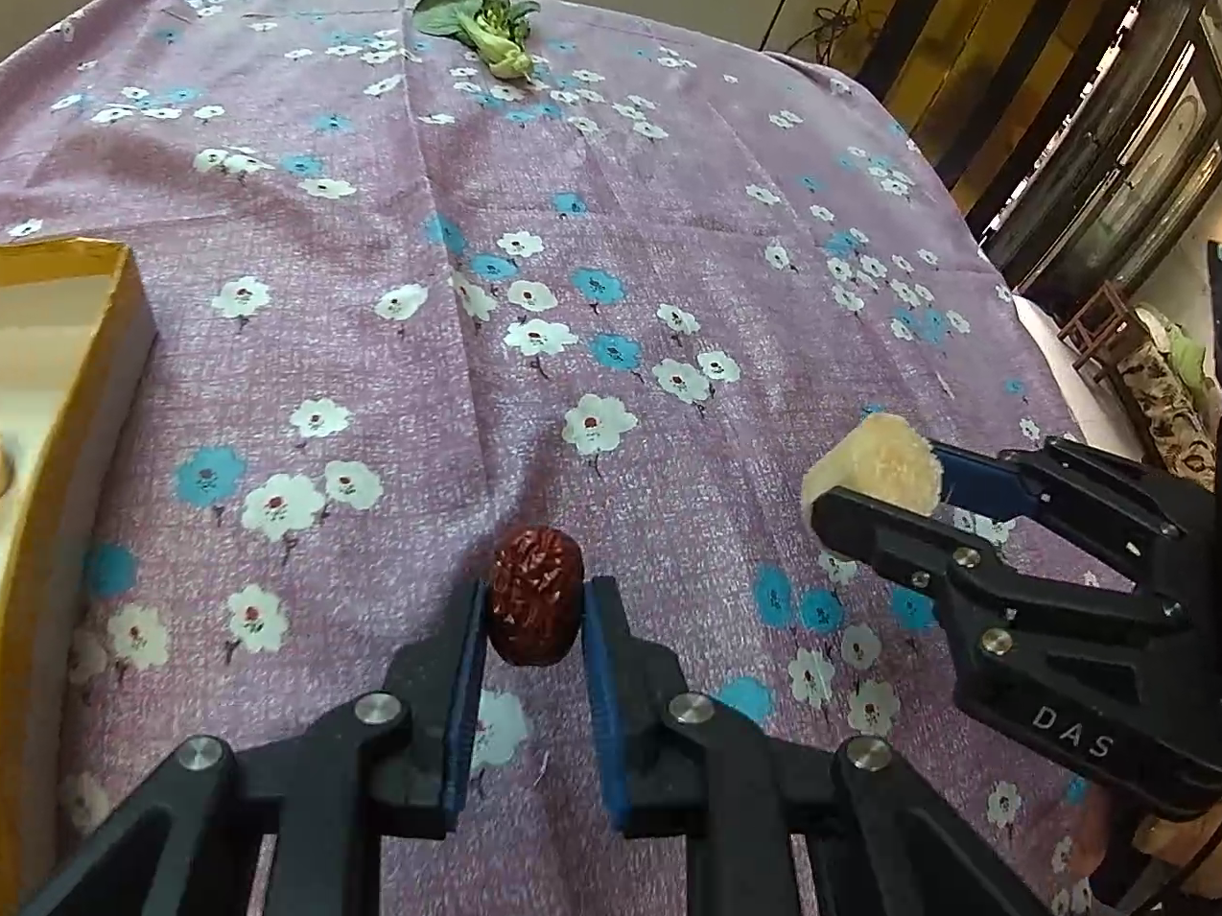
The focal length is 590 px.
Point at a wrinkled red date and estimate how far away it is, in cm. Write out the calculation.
Position in the image: (537, 569)
Edge pixels: (531, 665), (540, 528)
Span in the image = √((540 - 531)² + (665 - 528)²) = 137 px
True span ≈ 2.9 cm
Depth = focal length × true span / span in the image = 590 × 2.9 / 137 = 12.5 cm
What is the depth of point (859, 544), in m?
0.139
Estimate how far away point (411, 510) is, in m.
0.179
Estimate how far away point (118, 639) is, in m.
0.137
